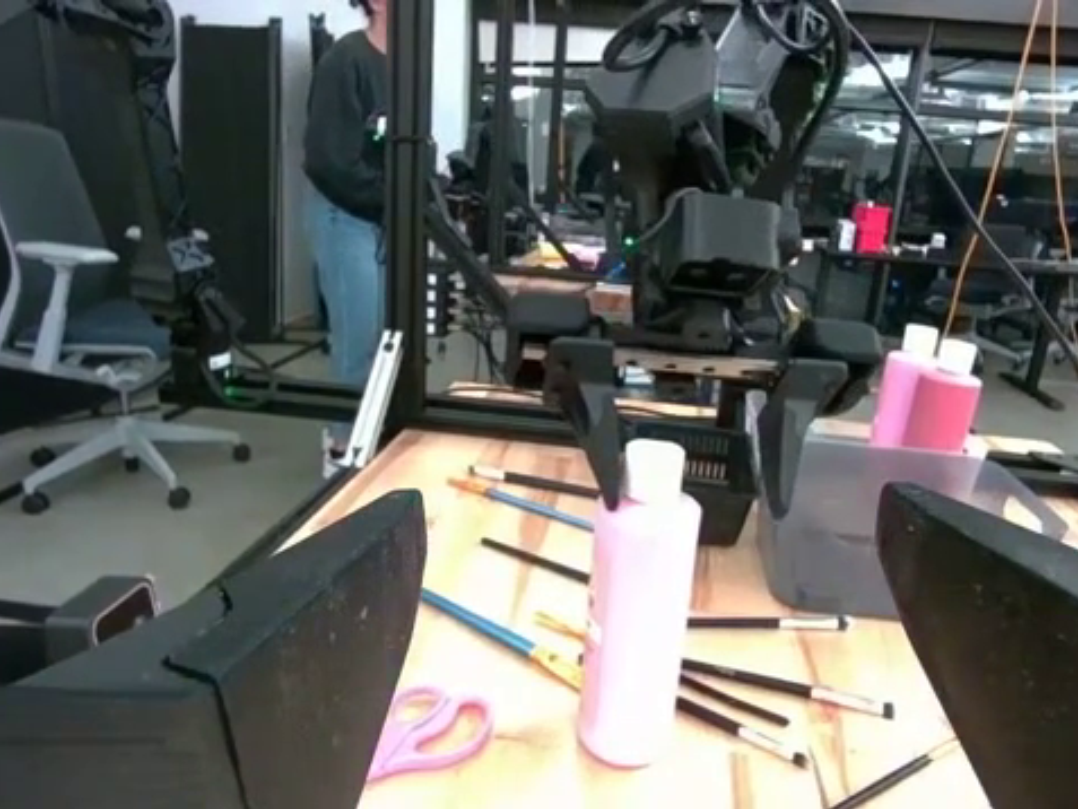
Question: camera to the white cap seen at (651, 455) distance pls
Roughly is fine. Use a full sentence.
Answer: The white cap seen at (651, 455) lies at roughly 13 inches from the camera.

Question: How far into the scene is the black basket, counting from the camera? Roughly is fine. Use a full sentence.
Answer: The black basket sits 29 inches from the camera.

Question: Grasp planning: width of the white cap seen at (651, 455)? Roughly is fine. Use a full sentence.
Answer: To fit around the white cap seen at (651, 455), the fingers should spread 1 inch.

